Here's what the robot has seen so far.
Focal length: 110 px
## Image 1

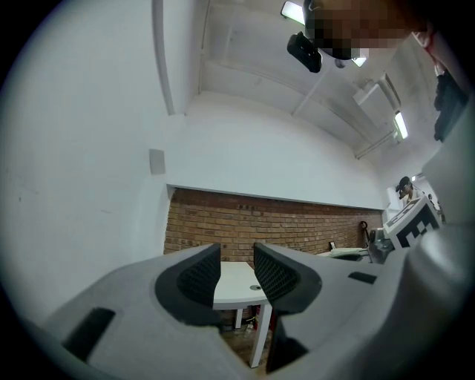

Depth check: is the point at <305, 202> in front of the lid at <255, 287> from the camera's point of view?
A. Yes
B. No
B
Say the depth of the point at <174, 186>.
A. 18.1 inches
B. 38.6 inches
B
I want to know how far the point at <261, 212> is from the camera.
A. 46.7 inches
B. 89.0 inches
A
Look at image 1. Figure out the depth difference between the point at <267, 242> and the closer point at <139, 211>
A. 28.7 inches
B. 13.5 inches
B
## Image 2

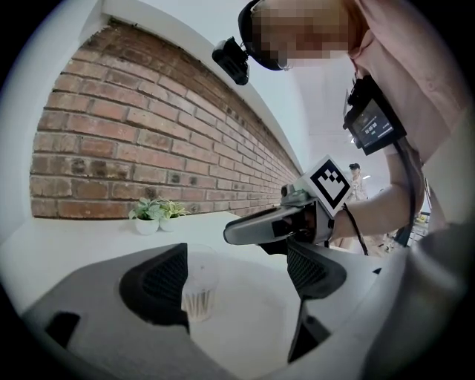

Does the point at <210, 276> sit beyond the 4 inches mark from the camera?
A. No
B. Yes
B
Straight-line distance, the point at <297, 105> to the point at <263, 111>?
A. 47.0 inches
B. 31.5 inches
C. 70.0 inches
A
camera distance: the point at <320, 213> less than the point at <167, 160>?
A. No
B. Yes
B
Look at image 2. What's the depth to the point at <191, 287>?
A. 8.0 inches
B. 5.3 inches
B
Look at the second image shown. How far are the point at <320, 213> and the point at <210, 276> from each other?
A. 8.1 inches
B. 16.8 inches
A
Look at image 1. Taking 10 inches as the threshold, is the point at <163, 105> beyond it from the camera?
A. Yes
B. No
A
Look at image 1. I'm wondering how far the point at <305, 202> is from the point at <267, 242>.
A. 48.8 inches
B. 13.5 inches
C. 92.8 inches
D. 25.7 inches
D
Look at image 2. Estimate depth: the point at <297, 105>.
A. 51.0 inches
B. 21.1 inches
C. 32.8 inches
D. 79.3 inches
A
